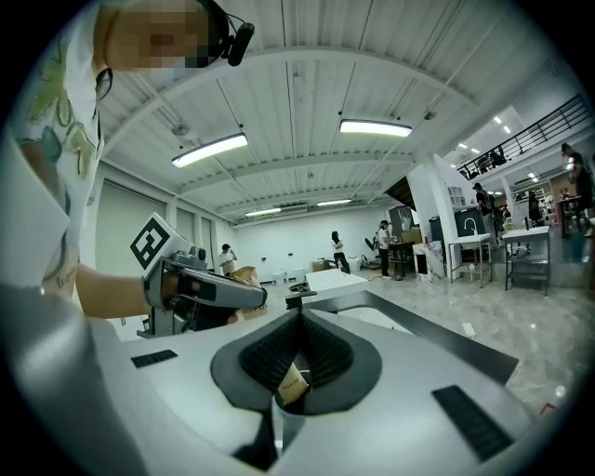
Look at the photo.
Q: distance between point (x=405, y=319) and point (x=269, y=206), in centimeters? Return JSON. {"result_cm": 480.0}
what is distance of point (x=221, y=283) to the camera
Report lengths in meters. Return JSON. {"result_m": 0.148}
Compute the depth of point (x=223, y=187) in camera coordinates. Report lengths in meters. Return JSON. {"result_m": 3.246}
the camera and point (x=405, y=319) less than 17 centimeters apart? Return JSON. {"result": false}
